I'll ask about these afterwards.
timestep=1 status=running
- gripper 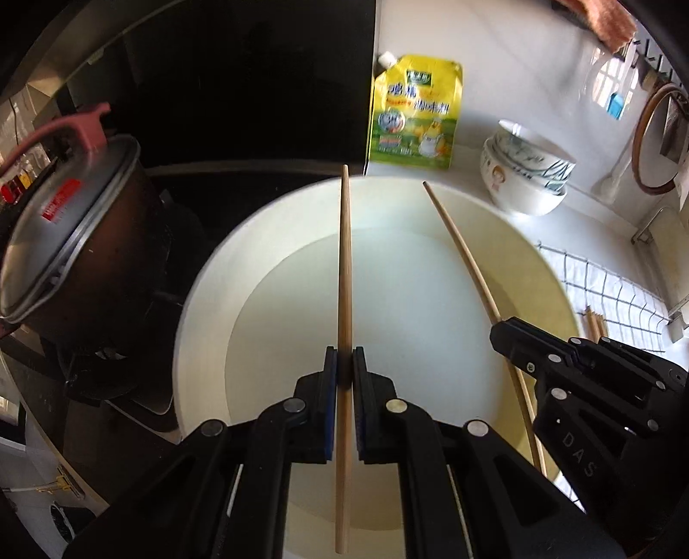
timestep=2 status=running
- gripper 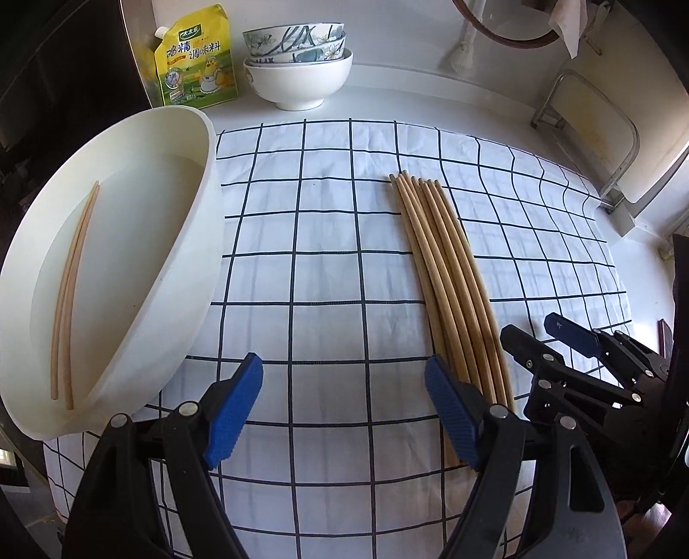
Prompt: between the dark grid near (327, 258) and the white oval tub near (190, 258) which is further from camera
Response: dark grid

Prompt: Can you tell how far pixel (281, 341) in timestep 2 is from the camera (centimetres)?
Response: 15.9

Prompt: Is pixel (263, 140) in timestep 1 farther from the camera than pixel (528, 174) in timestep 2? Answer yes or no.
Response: Yes

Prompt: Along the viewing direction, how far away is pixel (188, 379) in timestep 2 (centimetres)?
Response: 14.4

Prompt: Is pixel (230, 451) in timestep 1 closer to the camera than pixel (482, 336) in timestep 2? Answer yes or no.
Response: Yes

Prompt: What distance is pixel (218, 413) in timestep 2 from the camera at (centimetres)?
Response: 7.2

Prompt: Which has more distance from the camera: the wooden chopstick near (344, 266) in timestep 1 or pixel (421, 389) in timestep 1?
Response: pixel (421, 389) in timestep 1

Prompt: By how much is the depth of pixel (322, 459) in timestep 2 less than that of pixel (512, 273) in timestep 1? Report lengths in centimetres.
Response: 7.7

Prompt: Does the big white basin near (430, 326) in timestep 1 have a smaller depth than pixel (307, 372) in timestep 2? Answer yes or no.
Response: No

